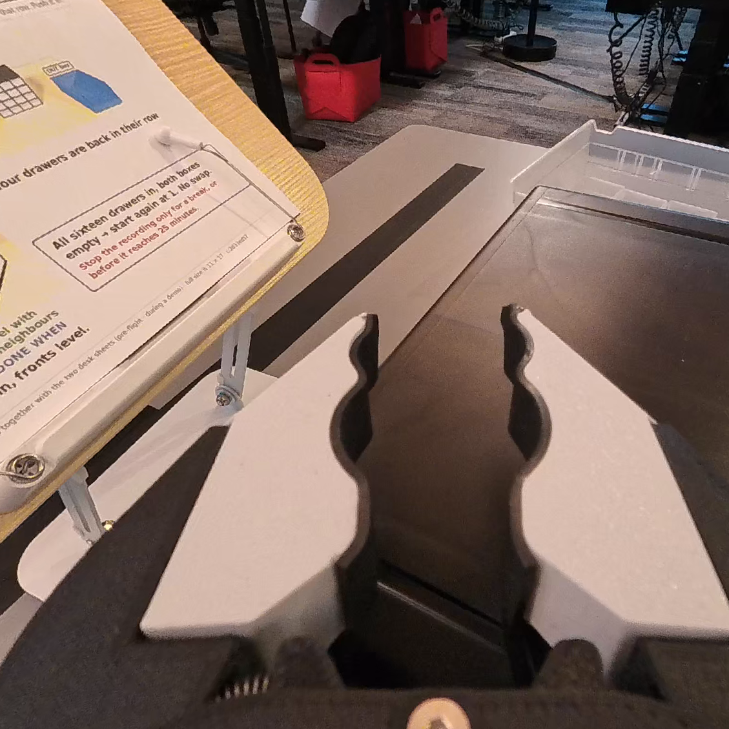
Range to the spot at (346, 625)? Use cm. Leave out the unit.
7.5

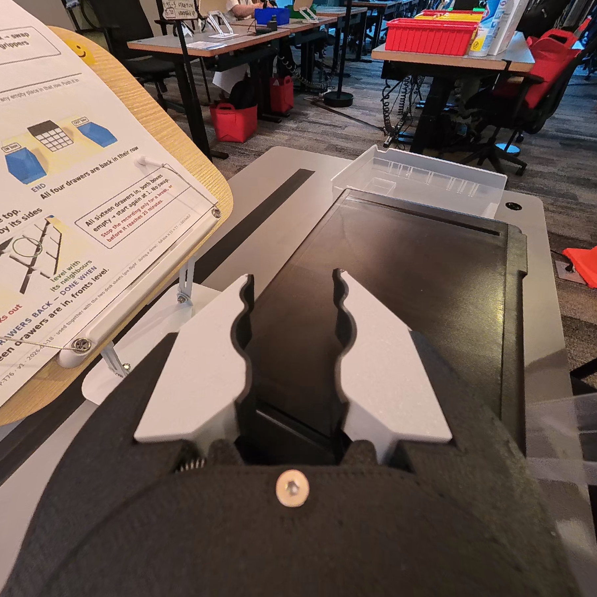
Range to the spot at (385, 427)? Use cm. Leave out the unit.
6.3

